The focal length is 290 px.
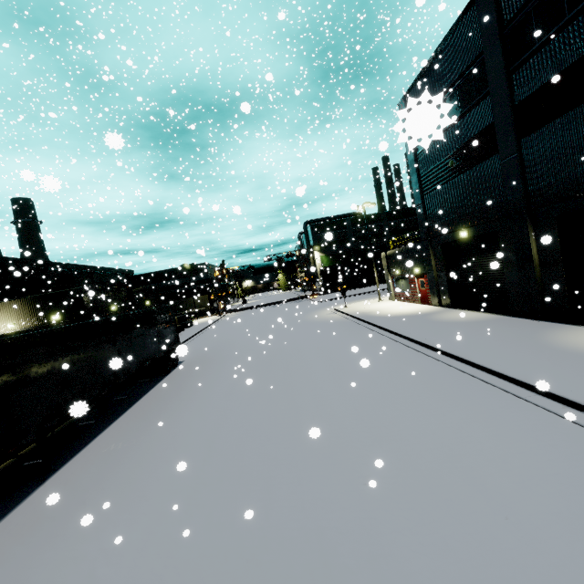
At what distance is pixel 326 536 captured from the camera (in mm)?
4570

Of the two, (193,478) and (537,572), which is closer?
(537,572)

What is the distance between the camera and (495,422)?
668 cm

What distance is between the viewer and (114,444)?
9.16 metres

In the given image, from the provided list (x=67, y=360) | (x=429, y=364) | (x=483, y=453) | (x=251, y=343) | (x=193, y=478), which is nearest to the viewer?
(x=483, y=453)

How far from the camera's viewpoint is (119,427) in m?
10.5

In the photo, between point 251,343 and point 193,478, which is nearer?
point 193,478

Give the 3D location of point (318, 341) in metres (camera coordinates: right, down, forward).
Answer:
(1.67, 3.09, 18.16)

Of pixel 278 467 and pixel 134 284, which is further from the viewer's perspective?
pixel 134 284

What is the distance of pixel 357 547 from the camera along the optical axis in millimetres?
4277

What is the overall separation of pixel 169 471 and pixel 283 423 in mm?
3105

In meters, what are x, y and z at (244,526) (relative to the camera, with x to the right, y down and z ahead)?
(-0.83, 4.05, 5.04)

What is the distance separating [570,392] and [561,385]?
509mm

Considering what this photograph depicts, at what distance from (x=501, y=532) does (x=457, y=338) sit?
432 cm

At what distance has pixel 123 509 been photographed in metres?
6.07

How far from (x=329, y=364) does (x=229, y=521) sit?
850 centimetres

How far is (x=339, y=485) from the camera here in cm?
559

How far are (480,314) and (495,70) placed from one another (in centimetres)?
1160

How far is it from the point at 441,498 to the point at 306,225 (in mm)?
61642

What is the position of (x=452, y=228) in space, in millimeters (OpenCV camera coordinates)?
(9940, -3937, 18125)

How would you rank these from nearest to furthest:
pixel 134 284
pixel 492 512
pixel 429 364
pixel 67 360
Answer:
pixel 492 512 < pixel 67 360 < pixel 429 364 < pixel 134 284

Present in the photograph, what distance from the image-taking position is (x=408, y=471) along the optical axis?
563cm

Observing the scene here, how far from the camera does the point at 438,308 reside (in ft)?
66.2
